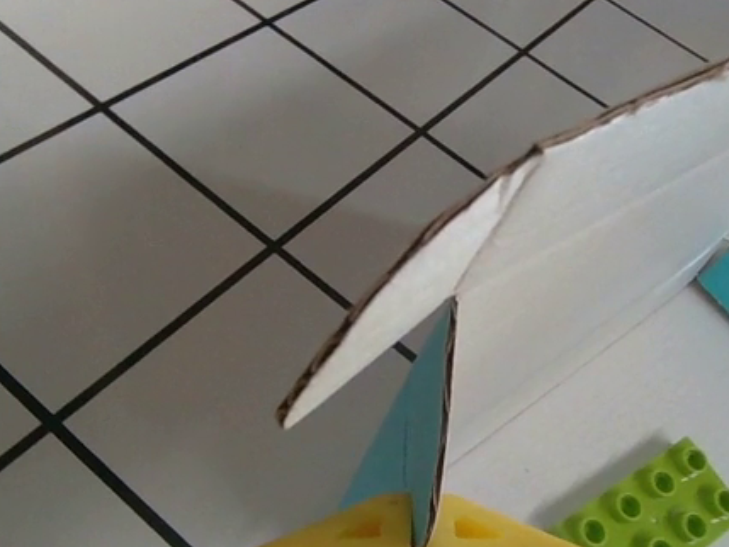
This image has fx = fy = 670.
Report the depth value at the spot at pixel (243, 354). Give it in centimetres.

23.9 centimetres.

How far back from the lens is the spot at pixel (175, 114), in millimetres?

298 millimetres.

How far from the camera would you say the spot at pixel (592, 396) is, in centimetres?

25.3 centimetres.

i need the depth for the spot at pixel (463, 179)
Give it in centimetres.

30.8 centimetres.

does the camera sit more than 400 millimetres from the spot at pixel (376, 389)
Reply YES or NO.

NO.

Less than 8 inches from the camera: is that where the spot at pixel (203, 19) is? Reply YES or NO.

NO.

